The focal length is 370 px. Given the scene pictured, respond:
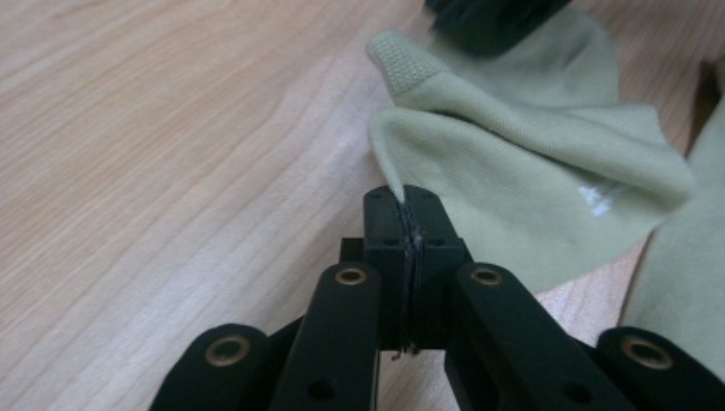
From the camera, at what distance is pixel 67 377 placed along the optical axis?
102 mm

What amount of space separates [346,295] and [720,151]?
14.8cm

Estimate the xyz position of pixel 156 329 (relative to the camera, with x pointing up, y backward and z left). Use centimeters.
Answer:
(-3.6, -10.7, 6.0)

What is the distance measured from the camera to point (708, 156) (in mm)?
129

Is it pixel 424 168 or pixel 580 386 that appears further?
pixel 424 168

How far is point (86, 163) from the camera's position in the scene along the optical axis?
12.6 centimetres

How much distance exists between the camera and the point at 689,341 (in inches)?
3.62

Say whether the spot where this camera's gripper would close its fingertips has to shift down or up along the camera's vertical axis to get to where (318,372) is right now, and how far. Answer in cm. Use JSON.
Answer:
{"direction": "down", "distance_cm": 1.6}

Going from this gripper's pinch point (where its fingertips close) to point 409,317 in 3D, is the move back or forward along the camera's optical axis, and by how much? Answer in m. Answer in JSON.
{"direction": "back", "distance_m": 0.035}

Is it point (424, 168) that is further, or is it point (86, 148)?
point (86, 148)

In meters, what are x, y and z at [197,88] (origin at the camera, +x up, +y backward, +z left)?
(0.044, -0.138, 0.061)

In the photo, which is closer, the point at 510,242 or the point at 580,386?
the point at 580,386

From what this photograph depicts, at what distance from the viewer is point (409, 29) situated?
0.150 metres

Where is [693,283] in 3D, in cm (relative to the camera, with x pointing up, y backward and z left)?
(-2.4, -11.2, -10.1)

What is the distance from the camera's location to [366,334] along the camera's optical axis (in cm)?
5.7

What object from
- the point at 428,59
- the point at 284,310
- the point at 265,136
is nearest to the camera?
the point at 428,59

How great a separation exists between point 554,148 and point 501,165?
0.047 ft

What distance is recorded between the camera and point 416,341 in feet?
0.252

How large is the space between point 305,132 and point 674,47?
0.153m

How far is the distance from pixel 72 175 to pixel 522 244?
145 mm

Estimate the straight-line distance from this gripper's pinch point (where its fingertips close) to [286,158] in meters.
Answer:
0.046

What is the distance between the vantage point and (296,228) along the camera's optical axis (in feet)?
0.390

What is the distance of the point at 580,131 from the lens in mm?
97

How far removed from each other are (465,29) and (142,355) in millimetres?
124

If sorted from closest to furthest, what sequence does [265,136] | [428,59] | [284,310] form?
[428,59], [284,310], [265,136]

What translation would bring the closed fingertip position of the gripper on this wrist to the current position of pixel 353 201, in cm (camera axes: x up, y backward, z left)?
(0.8, -1.0, 1.3)

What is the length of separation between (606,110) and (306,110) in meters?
0.097
